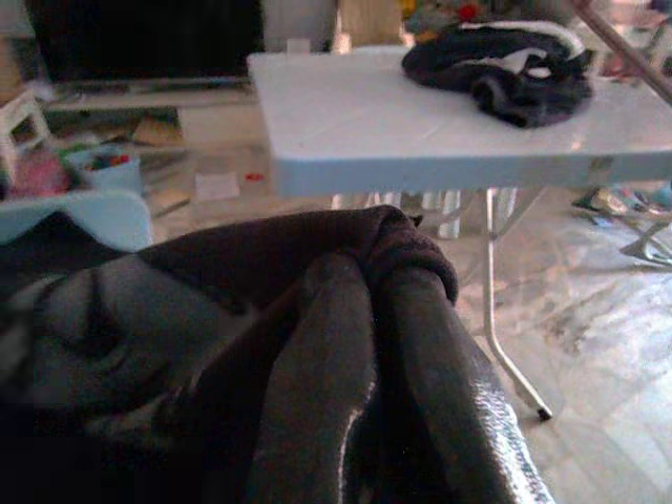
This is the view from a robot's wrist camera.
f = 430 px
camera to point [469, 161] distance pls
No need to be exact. 45 centimeters
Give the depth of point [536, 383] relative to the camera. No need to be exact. 106 centimeters
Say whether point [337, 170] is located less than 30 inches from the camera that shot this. yes
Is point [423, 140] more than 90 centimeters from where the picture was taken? no
